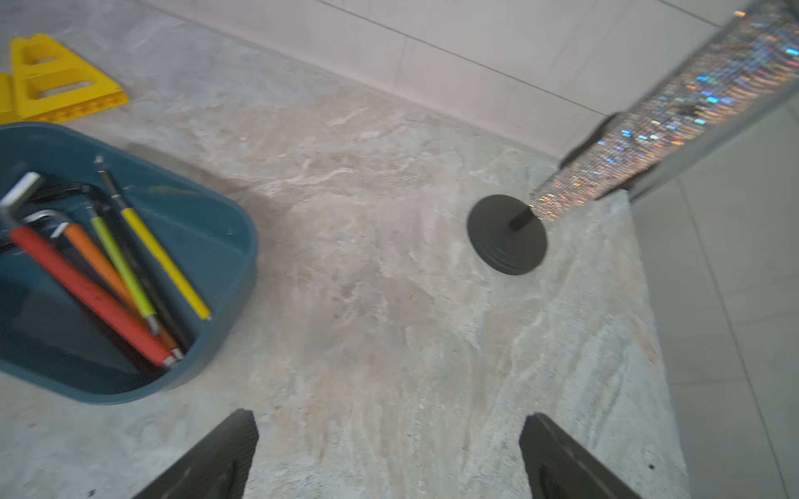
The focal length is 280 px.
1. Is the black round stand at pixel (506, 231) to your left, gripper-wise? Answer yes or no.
No
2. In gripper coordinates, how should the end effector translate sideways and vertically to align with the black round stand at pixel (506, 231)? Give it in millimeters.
Right 156 millimeters; down 46 millimeters
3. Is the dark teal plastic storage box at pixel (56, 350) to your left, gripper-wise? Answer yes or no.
Yes
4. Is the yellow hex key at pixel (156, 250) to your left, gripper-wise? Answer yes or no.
Yes
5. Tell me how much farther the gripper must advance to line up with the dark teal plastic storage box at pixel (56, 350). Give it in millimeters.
116 millimeters
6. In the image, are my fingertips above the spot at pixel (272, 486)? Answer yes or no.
Yes
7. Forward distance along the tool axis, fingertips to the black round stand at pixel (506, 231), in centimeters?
29.4 centimeters
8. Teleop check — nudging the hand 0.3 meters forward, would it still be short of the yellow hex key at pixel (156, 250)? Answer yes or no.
No
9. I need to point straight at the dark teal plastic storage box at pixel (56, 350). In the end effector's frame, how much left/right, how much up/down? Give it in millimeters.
Left 283 millimeters; down 80 millimeters
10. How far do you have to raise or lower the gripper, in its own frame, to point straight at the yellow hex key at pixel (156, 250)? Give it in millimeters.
Down 28 millimeters
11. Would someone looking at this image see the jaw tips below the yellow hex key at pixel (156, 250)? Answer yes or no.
Yes
